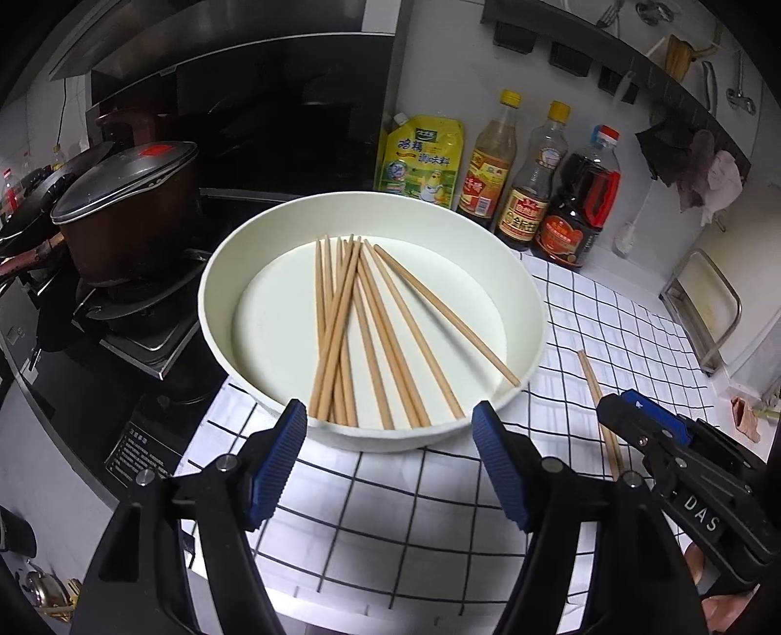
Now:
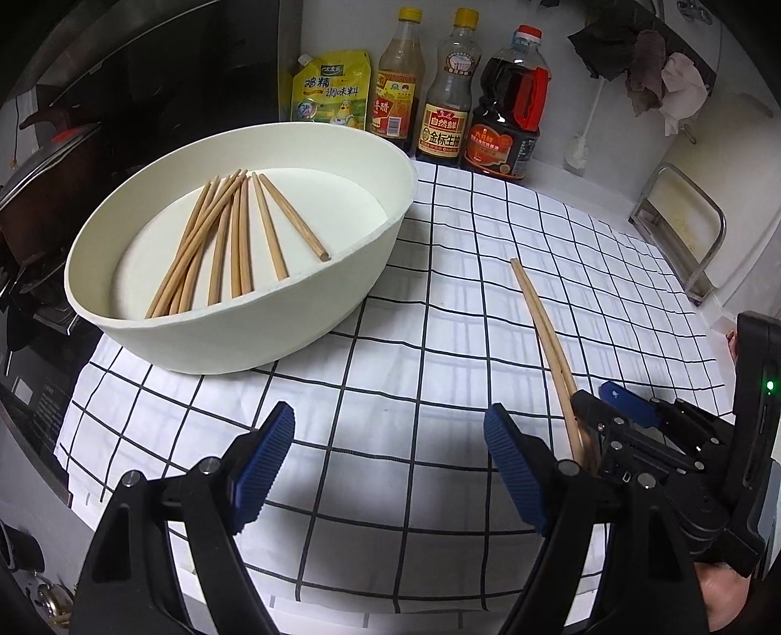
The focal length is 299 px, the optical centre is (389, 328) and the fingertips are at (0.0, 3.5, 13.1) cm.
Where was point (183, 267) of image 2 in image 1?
[338, 349]
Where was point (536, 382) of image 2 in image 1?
[595, 452]
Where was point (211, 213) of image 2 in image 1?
[345, 286]
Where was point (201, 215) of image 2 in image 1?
[329, 283]
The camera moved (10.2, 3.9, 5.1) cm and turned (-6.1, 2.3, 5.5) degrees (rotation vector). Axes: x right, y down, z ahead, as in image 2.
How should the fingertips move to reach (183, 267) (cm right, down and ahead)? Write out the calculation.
In image 1: (338, 349)
Lens distortion: too large to triangulate
Depth by eye ~ 17.9 cm
Right of the camera ~ -15.2 cm
Down from the camera ~ -4.5 cm
From the fingertips = (right, down, depth) - fingertips = (-15.2, -4.5, 17.9) - (0.0, 3.5, 13.1) = (-15.2, -8.0, 4.8) cm
Between the fingers? no
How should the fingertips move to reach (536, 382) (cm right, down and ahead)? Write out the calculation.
In image 1: (595, 452)
Lens distortion: too large to triangulate
Depth by eye ~ 19.7 cm
Right of the camera ~ 10.7 cm
Down from the camera ~ 3.9 cm
From the fingertips = (right, down, depth) - fingertips = (10.7, 3.9, 19.7) - (0.0, 3.5, 13.1) = (10.7, 0.4, 6.6) cm
Between the fingers? no
